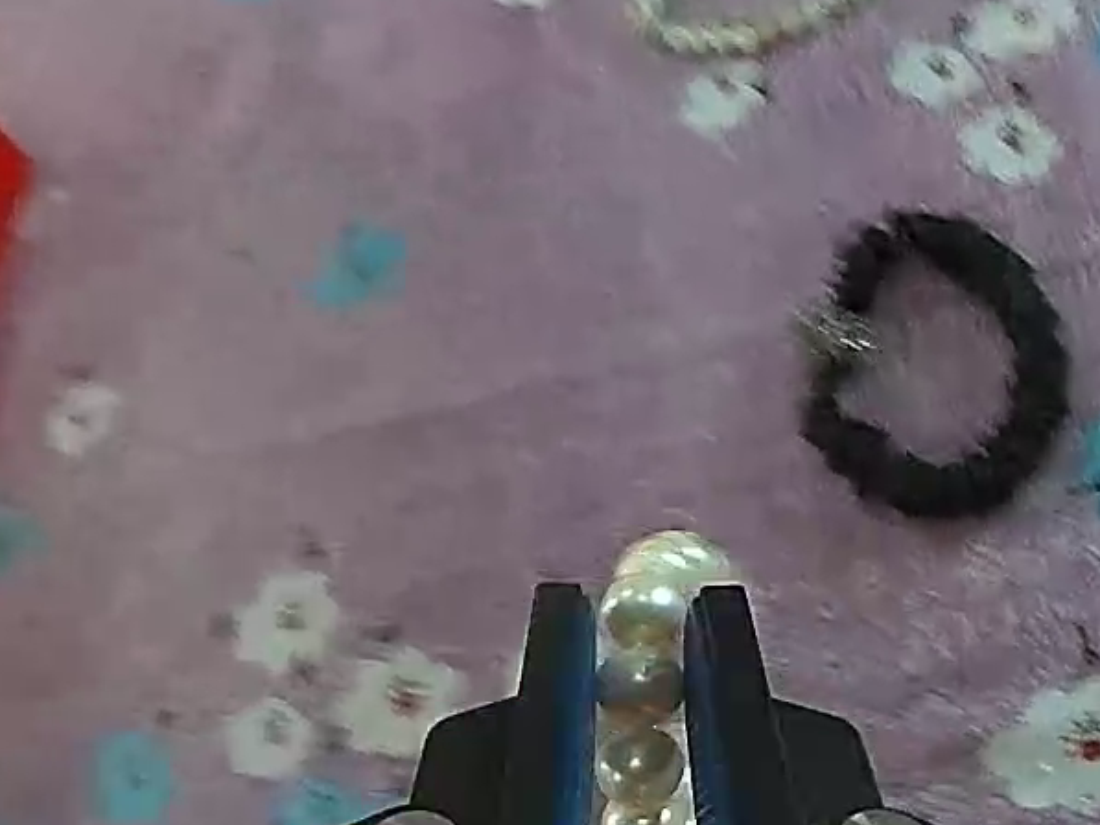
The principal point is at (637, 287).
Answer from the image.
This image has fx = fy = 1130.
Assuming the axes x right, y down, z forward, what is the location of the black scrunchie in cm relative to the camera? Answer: 6.4, -1.5, 21.2
